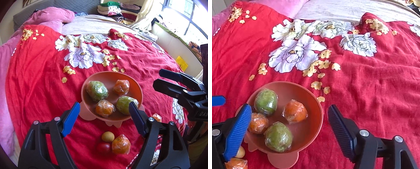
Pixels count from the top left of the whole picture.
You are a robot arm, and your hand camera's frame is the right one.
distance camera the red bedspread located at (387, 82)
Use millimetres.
about 237 mm

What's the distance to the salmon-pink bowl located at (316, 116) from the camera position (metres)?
about 0.21 m

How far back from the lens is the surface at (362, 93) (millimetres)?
about 229 mm

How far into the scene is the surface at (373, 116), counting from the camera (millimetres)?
about 199 mm

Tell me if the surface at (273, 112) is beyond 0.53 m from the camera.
no

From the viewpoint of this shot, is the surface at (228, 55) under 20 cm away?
no

